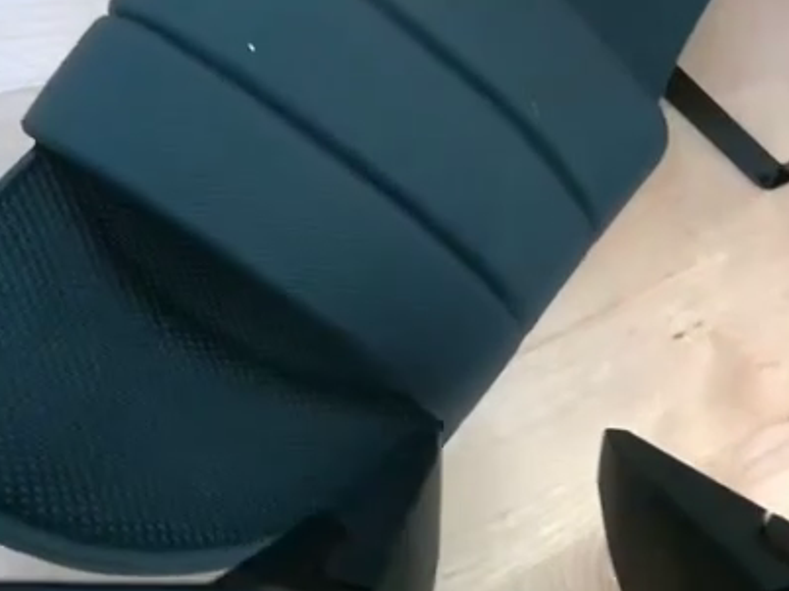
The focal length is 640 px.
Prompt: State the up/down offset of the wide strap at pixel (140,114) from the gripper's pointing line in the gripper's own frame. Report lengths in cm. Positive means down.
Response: -5.5

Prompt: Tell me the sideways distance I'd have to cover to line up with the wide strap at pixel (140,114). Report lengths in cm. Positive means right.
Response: -5.4

